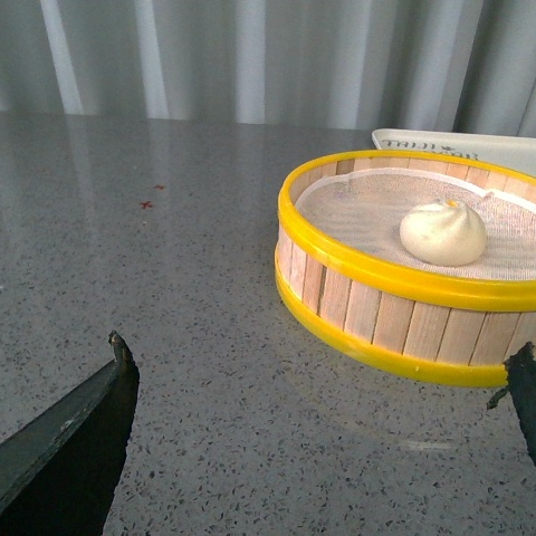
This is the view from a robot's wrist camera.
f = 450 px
[request] aim check on the steamer basket at [412, 323], tolerance 5 centimetres
Return a boolean.
[reply] False
[request] From the tips of the fingers, how far forward along the approach axis is the steamer basket at [412, 323]? A rough figure will do. Spell it out.
[reply] Eleven centimetres
